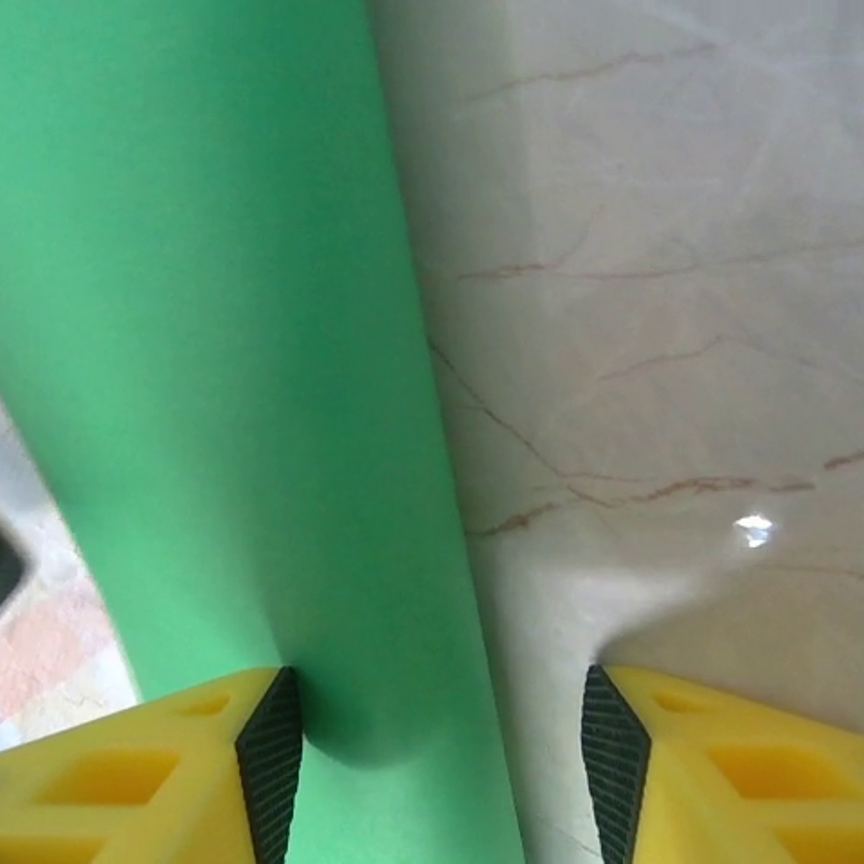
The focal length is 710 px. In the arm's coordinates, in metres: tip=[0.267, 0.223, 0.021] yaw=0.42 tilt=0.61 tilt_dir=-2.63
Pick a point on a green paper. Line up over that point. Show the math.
Green paper: pixel (143, 188)
Spot straight below the gripper: (441, 700)
Gap right in the image ≈ -0.028 m
Gap up in the image ≈ 0.064 m
Image right, in the arm's axes = (cos(yaw), sin(yaw)) = (cos(0.42), sin(0.42)) = (0.913, 0.408)
Image up, in the arm's axes = (-sin(yaw), cos(yaw)) = (-0.408, 0.913)
Move = gap right × image right + gap up × image up = -0.028 × (0.913, 0.408) + 0.064 × (-0.408, 0.913) = (-0.052, 0.047) m
Target = tip + move = (0.267, 0.223) + (-0.052, 0.047) = (0.215, 0.270) m
Distance to move = √((-0.052)² + 0.047²) = 0.070 m
Lined up before the move (within 0.02 m)? 0.070 ≥ 0.02, so no
